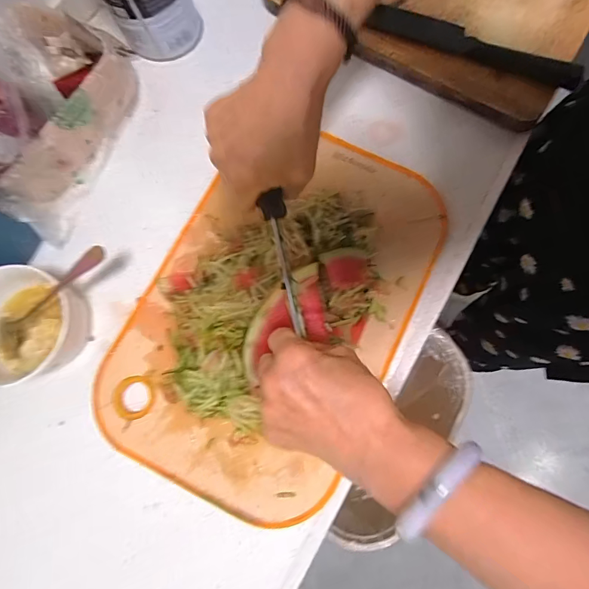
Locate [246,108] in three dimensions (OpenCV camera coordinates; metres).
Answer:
(-0.032, -0.132, 0.265)

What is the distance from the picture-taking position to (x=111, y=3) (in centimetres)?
42.5

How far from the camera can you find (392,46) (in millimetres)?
435

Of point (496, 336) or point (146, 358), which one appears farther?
point (496, 336)

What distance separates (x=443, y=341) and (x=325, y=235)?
197mm

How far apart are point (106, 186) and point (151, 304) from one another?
0.164 metres

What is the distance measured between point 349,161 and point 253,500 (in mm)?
377

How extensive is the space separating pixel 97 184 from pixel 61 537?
37.2cm

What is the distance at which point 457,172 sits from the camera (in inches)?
16.44

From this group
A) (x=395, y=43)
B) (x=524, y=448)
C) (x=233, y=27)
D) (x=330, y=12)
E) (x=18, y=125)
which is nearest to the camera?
(x=330, y=12)

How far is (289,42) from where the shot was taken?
237 millimetres

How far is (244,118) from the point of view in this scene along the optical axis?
0.266 meters

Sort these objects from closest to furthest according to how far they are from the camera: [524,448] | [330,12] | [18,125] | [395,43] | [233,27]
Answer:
[330,12] < [18,125] < [395,43] < [233,27] < [524,448]

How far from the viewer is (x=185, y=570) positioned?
0.408 m

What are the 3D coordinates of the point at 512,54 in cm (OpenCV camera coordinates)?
(26.6, -29.2, 41.0)

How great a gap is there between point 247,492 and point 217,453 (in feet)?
0.157

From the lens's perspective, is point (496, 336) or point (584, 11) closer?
point (584, 11)

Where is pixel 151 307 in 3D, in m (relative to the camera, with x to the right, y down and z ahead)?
(-0.149, 0.012, 0.438)

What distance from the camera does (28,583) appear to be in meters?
0.416

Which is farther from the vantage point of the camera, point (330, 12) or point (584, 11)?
point (584, 11)

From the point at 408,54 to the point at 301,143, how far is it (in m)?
0.286

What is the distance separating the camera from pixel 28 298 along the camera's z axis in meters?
0.438

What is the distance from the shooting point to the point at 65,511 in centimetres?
42.3
